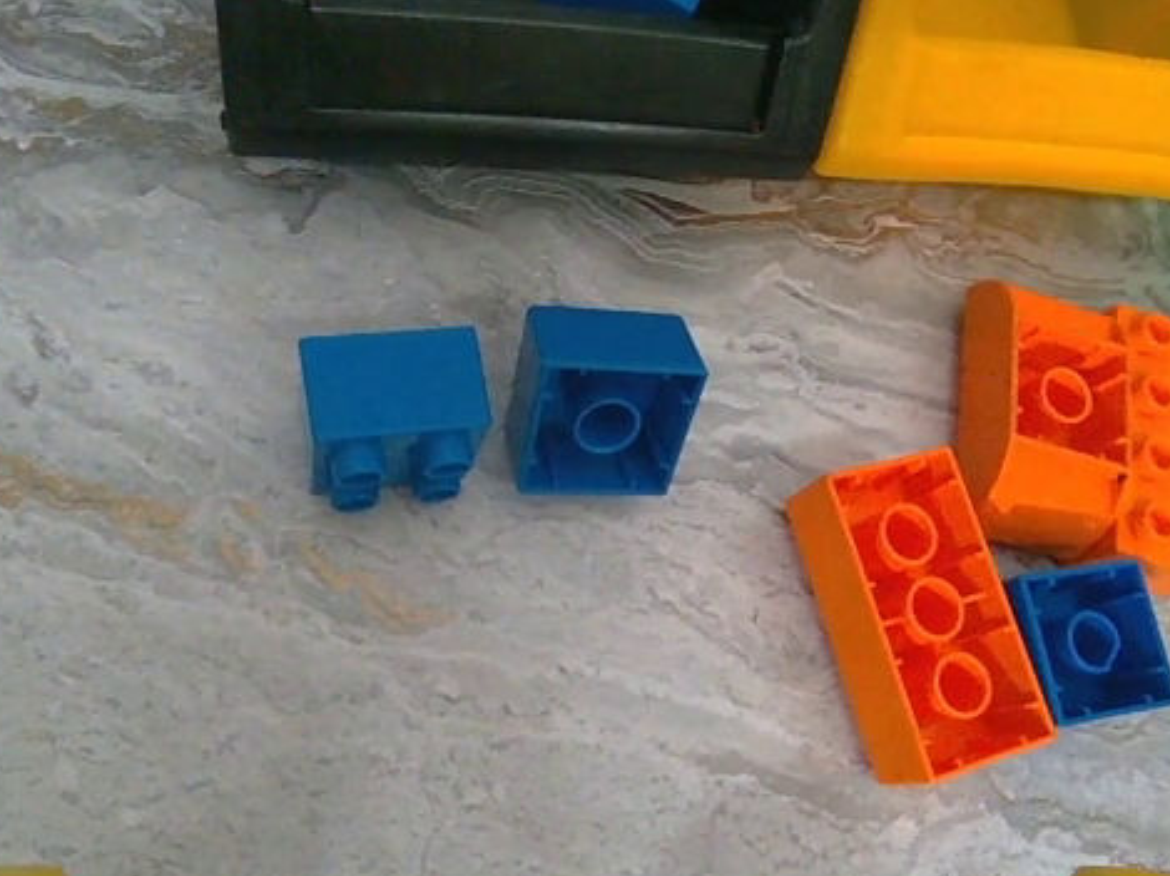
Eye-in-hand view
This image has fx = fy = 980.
How about the small blue brick seen at (399, 399), does it exceed 0.01 m across? Format: JSON
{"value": true}
Let me know whether the orange brick seen at (947, 698) exceeds 0.02 m in width. Format: JSON
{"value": true}
What would a ruler say the orange brick seen at (947, 698) is, lengthwise? (Unit: metres) Format: JSON
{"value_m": 0.063}
How far from the orange brick seen at (947, 698) is the small blue brick seen at (399, 399)? (Unit: metres) Format: JSON
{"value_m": 0.123}
